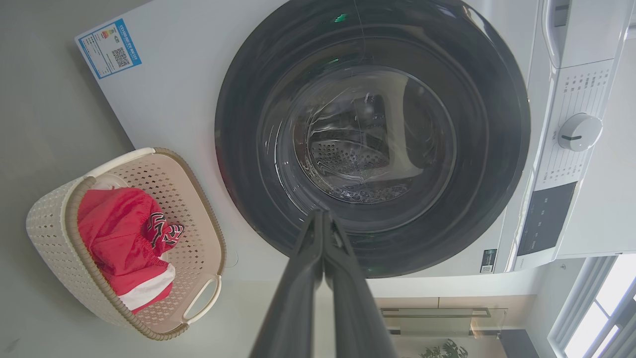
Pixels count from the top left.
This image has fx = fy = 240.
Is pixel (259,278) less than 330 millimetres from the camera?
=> nope
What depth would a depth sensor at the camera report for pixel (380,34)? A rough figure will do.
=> 336 millimetres
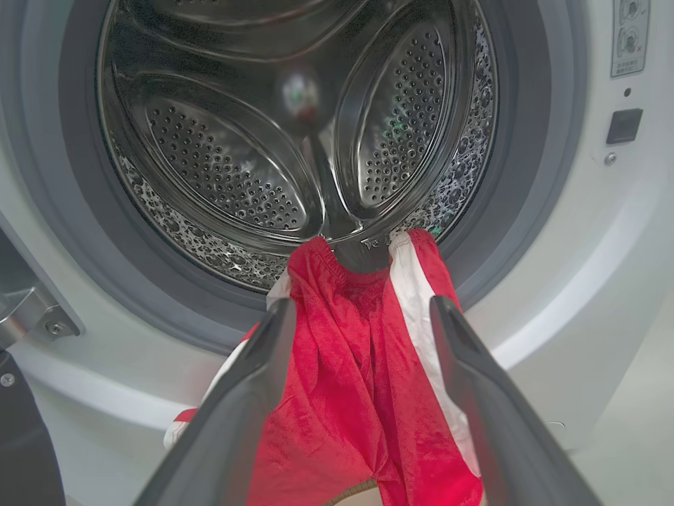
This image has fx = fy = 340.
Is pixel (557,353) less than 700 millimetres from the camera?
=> yep
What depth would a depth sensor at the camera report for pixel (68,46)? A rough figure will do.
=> 177 millimetres
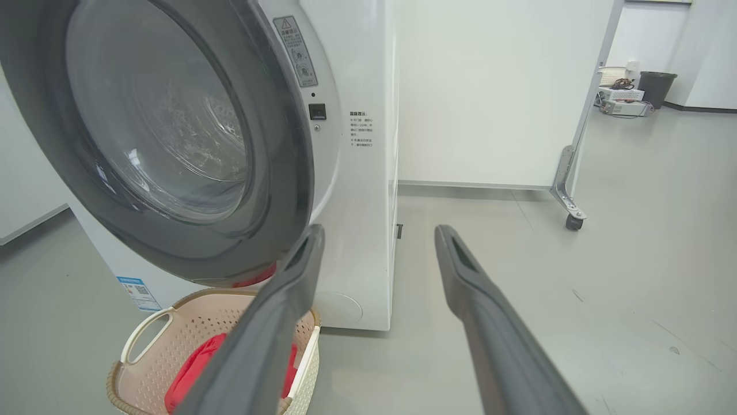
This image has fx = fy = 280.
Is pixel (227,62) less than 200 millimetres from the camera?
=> nope
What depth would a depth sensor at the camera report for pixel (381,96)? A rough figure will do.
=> 352 millimetres
